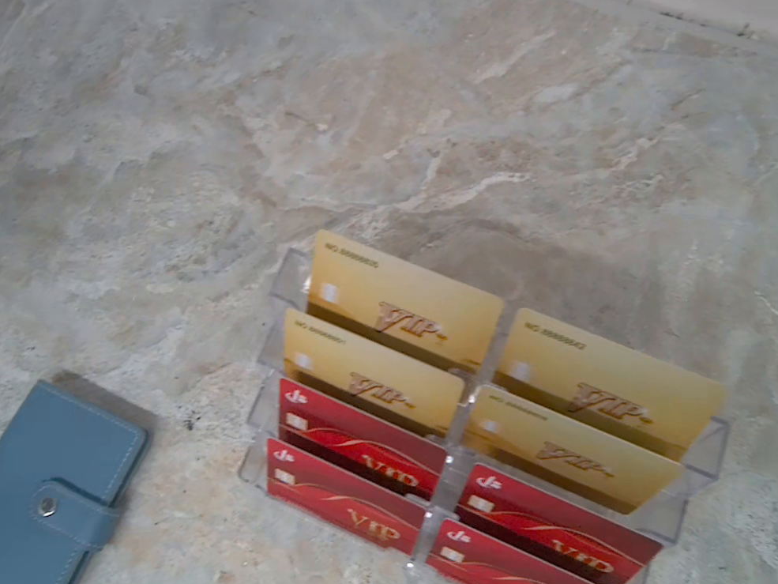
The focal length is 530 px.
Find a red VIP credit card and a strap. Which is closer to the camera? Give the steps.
Red VIP credit card: pixel (505, 504), depth ≈ 24.8 cm
Strap: pixel (62, 508), depth ≈ 28.8 cm
Comparison: 24.8 < 28.8
Answer: red VIP credit card
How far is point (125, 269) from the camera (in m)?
0.35
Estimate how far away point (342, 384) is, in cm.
25.7
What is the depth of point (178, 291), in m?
0.35
